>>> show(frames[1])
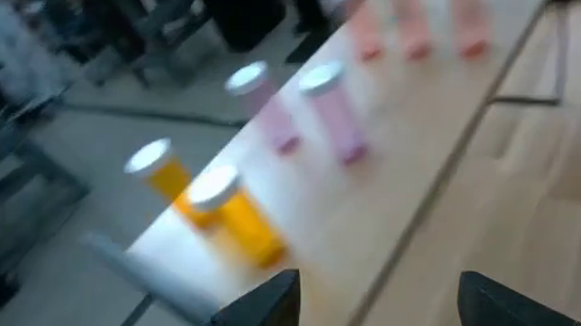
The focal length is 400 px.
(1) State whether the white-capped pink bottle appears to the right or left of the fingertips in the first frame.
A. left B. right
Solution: B
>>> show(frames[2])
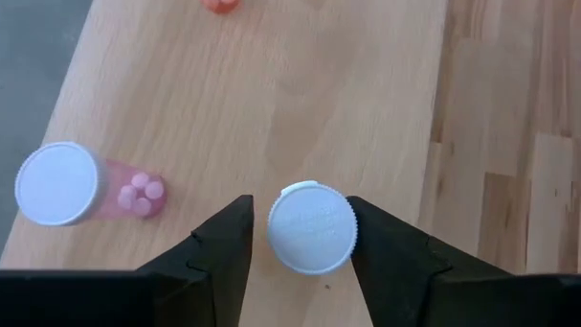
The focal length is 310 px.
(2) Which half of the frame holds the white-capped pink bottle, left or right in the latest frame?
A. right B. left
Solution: B
